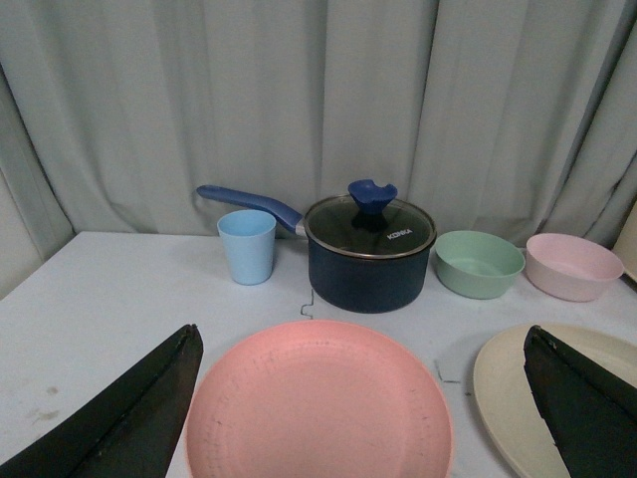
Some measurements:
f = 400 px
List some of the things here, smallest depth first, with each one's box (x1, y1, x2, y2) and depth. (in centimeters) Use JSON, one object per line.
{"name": "pink plate", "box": [185, 320, 454, 478], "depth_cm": 38.9}
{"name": "gray curtain", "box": [0, 0, 637, 245], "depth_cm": 52.5}
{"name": "dark blue saucepan", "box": [197, 179, 437, 313], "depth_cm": 53.4}
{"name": "blue cup", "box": [217, 209, 277, 285], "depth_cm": 56.2}
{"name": "green bowl", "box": [435, 231, 526, 299], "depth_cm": 60.1}
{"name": "pink bowl", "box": [526, 233, 624, 302], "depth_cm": 60.4}

